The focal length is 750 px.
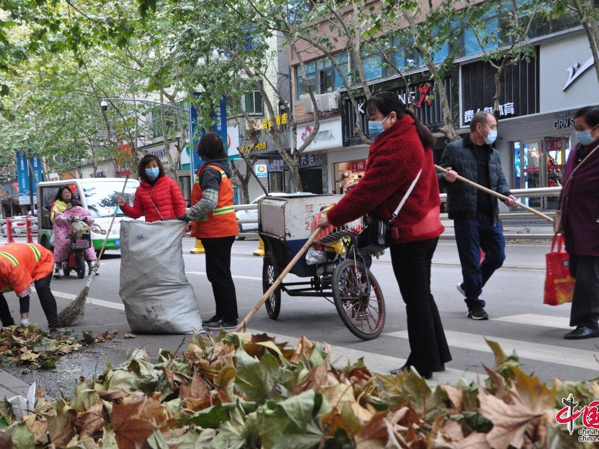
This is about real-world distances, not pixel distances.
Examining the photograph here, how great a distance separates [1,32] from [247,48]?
15.8m

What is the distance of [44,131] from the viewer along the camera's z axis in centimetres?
4155

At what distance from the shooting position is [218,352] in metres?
3.14

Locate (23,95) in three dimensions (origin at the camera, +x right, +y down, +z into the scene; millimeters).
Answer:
(-13630, -6364, 37112)

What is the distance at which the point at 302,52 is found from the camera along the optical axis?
35.0 m

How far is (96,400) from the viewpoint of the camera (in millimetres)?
2817

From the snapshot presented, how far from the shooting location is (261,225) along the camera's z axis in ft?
25.2

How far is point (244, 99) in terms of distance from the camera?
37.8 m

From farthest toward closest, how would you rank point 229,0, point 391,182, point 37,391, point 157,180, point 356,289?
point 229,0
point 157,180
point 356,289
point 391,182
point 37,391

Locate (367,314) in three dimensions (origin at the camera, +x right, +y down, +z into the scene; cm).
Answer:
(57, 75, 629)

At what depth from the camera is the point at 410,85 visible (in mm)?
28626

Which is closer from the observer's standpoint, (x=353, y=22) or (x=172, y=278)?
(x=172, y=278)

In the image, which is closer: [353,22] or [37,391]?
[37,391]

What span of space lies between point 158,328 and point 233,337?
3747mm

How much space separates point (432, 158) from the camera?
4.61m

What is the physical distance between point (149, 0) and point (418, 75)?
66.4ft

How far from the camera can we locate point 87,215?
45.7ft

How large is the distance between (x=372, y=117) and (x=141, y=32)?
394 inches

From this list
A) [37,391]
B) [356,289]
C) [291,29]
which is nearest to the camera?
[37,391]

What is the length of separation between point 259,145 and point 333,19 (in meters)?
11.7

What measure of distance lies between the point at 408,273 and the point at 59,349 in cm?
327

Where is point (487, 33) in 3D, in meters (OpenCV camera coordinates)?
(6.10, -6.22, 24.40)

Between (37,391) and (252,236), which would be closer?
(37,391)
